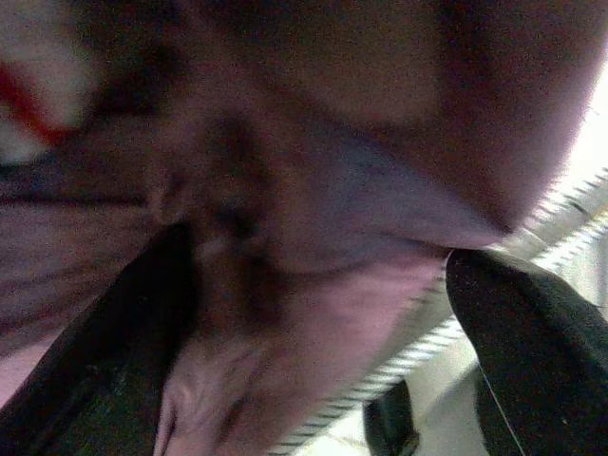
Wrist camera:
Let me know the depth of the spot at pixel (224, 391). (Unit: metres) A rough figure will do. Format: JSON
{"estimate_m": 0.09}

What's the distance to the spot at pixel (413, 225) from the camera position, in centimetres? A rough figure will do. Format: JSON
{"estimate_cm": 8}

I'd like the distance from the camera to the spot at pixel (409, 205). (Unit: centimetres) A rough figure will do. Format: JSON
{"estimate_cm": 8}

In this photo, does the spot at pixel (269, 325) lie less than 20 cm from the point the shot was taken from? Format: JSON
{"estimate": true}

